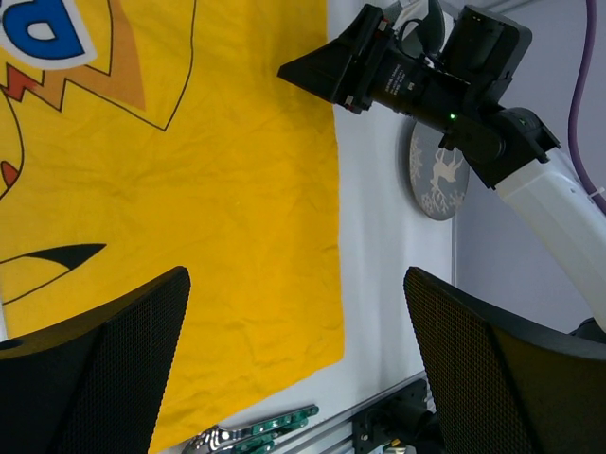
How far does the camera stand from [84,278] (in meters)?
0.332

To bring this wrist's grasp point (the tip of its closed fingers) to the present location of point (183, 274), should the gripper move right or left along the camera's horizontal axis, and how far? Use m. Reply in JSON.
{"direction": "left", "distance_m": 0.043}

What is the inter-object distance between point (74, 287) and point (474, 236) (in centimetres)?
76.4

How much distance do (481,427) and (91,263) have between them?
0.342 m

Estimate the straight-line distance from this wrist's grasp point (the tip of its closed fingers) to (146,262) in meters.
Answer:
0.266

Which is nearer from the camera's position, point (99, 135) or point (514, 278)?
point (99, 135)

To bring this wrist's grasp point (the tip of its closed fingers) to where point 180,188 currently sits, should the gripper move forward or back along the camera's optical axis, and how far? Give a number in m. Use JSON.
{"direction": "forward", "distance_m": 0.237}

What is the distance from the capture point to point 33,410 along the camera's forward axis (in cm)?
6.3

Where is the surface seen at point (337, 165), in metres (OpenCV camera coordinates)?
(0.048, -0.089, 0.528)

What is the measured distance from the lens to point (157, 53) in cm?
36.6

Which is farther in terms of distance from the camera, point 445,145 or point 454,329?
point 445,145

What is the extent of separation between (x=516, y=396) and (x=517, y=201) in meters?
0.335

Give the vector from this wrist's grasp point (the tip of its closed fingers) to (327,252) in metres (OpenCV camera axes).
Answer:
(0.036, 0.014, 0.376)

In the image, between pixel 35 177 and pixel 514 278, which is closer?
pixel 35 177

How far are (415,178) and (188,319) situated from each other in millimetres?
438

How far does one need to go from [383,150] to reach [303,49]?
209 millimetres

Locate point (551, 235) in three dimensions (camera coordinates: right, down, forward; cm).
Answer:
(23.4, 0.6, 34.8)

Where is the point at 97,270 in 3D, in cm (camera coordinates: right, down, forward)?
(-19.0, 3.8, 33.8)

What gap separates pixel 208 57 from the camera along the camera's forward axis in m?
0.400

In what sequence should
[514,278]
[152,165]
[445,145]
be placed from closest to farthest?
[152,165], [445,145], [514,278]

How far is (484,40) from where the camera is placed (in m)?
0.338

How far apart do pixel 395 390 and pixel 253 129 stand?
19.78 inches

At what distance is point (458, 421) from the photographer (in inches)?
3.96

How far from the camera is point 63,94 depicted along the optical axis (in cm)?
31.8

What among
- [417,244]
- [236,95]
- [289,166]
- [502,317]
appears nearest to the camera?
[502,317]

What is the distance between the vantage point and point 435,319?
0.387 feet

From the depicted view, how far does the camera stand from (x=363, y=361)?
59.1 cm
